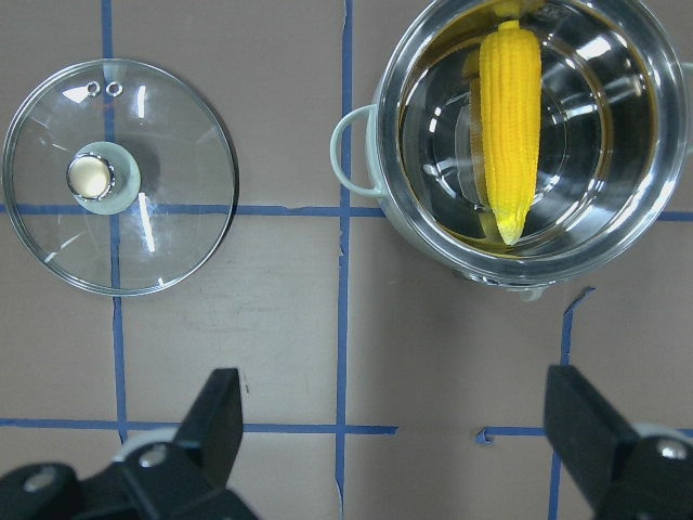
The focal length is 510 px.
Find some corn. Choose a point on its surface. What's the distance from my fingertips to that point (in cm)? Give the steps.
Where the fingertips would meet: at (391, 381), depth ~ 15.9 cm
Corn: at (509, 53), depth ~ 40.8 cm
Ahead = object depth - fingertip depth = 40.8 - 15.9 = 24.9 cm
Right of the fingertips ~ 11.3 cm
Down from the fingertips ~ -20.4 cm
Total distance = sqrt(ahead**2 + right**2 + down**2) = sqrt(24.9**2 + 11.3**2 + (-20.4)**2) = 34.1 cm
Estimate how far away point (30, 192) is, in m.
0.518
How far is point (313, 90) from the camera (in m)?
0.506
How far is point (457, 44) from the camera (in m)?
0.446
